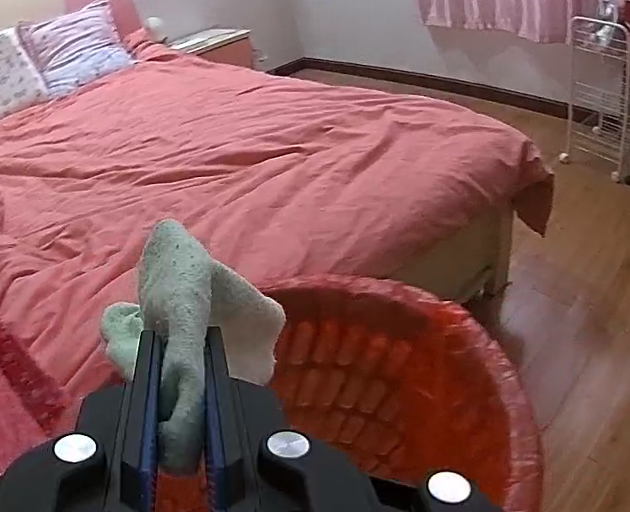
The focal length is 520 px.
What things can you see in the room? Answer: A bed, pillows, a basket, a pale green cloth item, a curtain, a bedside cabinet and a wheeled rack.
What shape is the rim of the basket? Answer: The rim of the basket is rounded.
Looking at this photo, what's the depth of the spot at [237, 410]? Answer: Seen from the camera, the spot at [237, 410] lies at a depth of 0.089 meters.
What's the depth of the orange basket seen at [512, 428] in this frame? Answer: Judging by eye, the orange basket seen at [512, 428] is 0.243 meters from the camera.
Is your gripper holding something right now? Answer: Yes, a piece of fabric.
